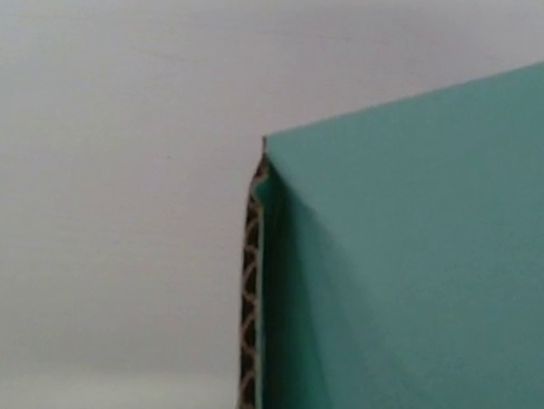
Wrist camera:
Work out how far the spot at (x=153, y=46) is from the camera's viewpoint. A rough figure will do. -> approx. 10 inches
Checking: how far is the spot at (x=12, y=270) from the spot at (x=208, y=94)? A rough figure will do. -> approx. 4 inches
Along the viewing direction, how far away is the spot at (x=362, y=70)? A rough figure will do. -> approx. 10 inches
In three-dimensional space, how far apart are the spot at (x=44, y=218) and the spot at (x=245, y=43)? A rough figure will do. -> approx. 5 inches
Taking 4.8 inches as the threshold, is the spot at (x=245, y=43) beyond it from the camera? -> yes
